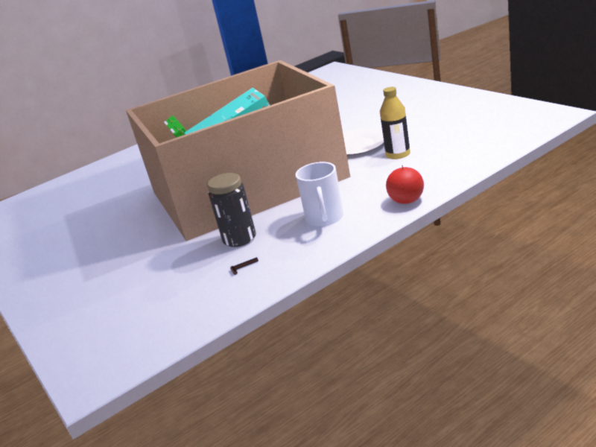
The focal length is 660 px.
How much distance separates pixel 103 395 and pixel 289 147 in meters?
0.645

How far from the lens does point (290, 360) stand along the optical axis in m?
2.275

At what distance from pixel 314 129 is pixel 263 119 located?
12.1 cm

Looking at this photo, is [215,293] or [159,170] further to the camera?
[159,170]

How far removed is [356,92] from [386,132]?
507mm

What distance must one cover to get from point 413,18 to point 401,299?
1.203 meters

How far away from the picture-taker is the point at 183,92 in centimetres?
156.8

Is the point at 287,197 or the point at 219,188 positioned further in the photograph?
the point at 287,197

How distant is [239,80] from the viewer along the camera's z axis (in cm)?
161.3

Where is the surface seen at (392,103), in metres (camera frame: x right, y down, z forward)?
(0.213, -0.270, 1.483)

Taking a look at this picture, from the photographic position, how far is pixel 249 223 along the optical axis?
1.324 m

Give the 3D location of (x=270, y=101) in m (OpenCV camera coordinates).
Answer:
(-0.071, -0.308, 1.668)

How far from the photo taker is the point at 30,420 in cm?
227.1

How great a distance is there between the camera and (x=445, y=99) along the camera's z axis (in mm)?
1802

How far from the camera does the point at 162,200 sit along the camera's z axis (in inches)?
60.11

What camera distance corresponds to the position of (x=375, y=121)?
176.2 centimetres

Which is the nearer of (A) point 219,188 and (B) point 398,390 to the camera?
(A) point 219,188
